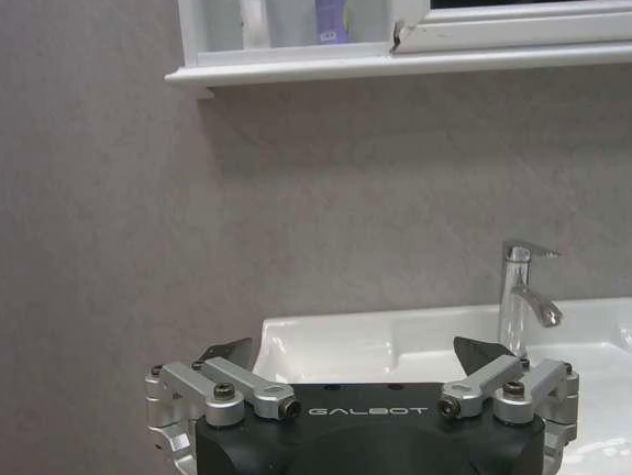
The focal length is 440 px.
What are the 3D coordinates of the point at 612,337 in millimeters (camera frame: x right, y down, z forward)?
(485, 163, 681)

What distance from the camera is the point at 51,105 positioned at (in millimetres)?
688

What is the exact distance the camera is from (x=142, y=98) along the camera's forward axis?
0.68m

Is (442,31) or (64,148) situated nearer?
(442,31)

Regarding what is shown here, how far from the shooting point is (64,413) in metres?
0.78

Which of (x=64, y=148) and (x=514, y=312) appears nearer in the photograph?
(x=514, y=312)

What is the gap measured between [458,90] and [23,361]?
2.818ft

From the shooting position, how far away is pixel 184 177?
0.70 meters

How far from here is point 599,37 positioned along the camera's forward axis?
1.773 feet

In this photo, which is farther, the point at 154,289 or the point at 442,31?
the point at 154,289

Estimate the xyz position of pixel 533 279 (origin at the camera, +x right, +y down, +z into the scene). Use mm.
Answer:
(365, 71, 710)

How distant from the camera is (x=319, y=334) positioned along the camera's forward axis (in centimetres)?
70.2

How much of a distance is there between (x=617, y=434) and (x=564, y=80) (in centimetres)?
52.6

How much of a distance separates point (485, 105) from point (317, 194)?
0.30 metres

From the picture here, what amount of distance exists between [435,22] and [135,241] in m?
0.56

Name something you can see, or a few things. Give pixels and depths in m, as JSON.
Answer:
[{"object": "tap", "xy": [522, 297], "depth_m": 0.605}]

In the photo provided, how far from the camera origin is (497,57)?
0.54 meters

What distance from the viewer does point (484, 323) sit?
0.70 meters
